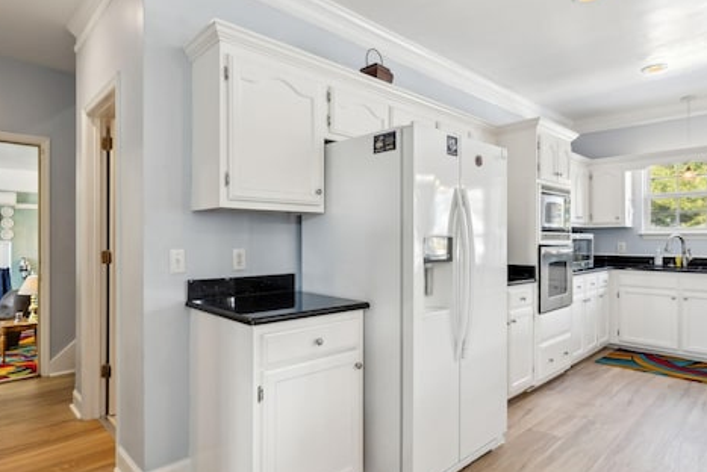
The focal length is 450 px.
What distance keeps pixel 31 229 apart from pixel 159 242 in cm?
873

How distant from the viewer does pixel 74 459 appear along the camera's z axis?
2.43 meters

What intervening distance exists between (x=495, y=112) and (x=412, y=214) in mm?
3031

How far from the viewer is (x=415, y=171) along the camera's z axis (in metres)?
2.07

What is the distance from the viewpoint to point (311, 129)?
2366mm

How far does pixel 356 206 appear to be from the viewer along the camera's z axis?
2304 mm

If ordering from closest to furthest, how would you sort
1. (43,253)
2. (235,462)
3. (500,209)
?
(235,462) → (500,209) → (43,253)

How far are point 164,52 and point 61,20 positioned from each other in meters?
1.44

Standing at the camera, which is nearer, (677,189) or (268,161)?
(268,161)

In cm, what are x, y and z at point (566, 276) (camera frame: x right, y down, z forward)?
(190, 36, 412)

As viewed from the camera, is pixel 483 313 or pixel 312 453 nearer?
pixel 312 453

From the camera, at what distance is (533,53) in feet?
12.3

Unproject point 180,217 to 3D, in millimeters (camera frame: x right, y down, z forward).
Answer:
(-867, -95, 2193)

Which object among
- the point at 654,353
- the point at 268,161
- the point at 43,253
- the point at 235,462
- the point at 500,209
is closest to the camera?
the point at 235,462

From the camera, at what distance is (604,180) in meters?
5.38

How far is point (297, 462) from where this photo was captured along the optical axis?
75.2 inches

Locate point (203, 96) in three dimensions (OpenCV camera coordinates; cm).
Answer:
(-73, -68, 214)

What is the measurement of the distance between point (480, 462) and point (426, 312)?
991 mm

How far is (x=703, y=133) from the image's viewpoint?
200 inches

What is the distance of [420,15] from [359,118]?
1.00 meters

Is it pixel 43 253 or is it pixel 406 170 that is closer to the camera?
pixel 406 170

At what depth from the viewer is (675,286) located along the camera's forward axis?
4.66 m

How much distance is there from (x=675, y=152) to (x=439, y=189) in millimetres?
4016
